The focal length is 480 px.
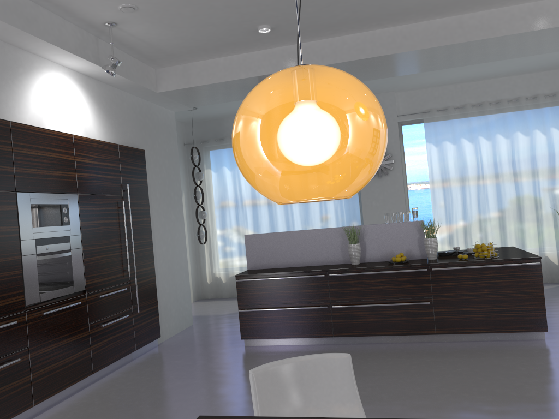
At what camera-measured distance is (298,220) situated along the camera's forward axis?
354 inches

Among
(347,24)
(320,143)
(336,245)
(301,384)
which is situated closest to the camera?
(320,143)

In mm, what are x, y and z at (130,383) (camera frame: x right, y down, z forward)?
(-1461, 1702, 4738)

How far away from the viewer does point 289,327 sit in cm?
555

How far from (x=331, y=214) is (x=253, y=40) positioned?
13.6 feet

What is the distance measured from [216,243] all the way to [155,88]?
13.0 feet

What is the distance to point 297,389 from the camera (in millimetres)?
2305

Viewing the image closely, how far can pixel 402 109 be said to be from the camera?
8608mm

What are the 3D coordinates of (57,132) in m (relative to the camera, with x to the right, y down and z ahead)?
(-2.12, -0.74, 4.62)

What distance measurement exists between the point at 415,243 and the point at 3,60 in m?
4.55

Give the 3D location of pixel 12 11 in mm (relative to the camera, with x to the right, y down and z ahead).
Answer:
(-2138, -1583, 3873)

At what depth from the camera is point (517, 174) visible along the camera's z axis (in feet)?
26.6

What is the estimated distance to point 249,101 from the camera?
103cm

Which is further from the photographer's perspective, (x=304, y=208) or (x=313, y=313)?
(x=304, y=208)

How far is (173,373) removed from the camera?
4.91 metres

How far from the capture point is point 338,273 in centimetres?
541

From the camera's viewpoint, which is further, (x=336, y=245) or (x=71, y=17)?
(x=336, y=245)

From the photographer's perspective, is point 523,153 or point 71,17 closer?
point 71,17

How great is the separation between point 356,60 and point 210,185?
15.3 ft

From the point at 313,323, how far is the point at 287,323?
299 mm

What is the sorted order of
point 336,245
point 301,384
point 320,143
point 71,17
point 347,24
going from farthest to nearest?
point 336,245
point 347,24
point 71,17
point 301,384
point 320,143

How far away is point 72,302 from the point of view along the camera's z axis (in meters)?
4.60

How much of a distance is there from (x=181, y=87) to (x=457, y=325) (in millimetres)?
4262
